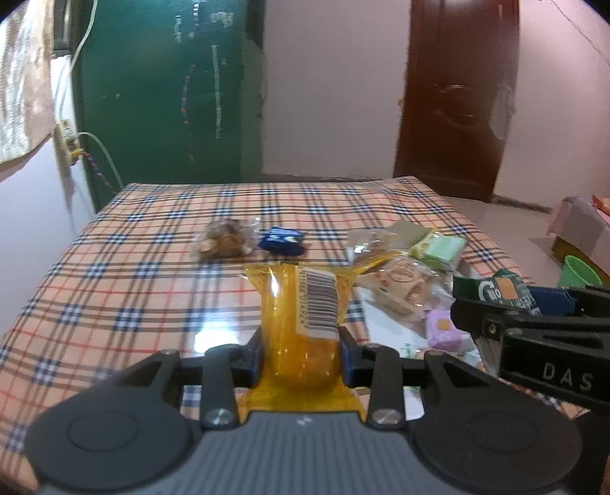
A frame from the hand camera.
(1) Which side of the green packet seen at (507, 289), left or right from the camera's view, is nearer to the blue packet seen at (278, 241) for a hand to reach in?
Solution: left
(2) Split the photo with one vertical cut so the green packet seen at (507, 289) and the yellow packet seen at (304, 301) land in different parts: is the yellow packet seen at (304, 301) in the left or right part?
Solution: left
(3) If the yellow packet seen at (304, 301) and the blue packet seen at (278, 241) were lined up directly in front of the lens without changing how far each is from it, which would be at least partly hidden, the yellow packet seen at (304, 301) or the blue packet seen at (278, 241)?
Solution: the blue packet
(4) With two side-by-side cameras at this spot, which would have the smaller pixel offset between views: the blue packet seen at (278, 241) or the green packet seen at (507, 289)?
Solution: the blue packet
